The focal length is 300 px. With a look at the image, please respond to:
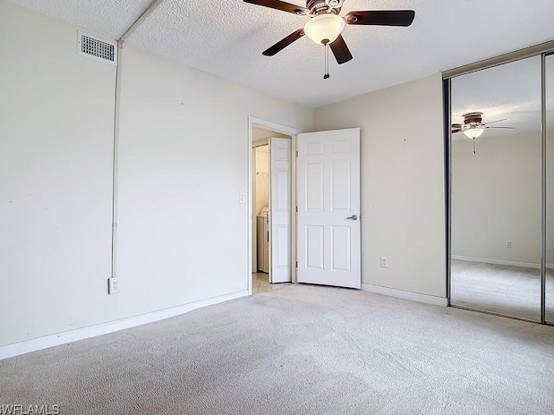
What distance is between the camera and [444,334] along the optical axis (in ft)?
8.01

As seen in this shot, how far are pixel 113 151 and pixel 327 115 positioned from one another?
286 centimetres

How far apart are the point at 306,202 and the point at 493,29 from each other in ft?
8.46

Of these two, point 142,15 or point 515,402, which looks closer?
point 515,402

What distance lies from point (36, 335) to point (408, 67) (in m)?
4.00

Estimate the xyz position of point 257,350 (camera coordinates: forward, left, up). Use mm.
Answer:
(2160, 142, -1032)

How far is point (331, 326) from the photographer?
2.60m

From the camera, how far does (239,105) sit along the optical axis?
350cm

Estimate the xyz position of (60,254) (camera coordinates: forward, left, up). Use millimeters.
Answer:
(2261, 1636, -355)

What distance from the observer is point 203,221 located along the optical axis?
3.15 metres

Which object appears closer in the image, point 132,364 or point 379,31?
point 132,364

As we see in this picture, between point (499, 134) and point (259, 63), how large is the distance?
2473 mm

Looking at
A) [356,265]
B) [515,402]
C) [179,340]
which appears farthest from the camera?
[356,265]

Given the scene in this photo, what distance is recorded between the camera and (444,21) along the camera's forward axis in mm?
2287

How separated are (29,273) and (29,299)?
0.18 metres

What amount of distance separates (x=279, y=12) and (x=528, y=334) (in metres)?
3.19

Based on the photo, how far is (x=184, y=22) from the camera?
232cm

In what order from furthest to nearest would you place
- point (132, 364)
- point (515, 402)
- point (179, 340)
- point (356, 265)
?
point (356, 265) > point (179, 340) > point (132, 364) > point (515, 402)

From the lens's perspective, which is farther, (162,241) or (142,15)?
(162,241)

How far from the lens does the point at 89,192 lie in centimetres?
240

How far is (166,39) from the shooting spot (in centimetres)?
256

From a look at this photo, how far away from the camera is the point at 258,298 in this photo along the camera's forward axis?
343 cm

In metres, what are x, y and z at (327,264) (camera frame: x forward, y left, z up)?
(3.99, -0.67, -0.76)
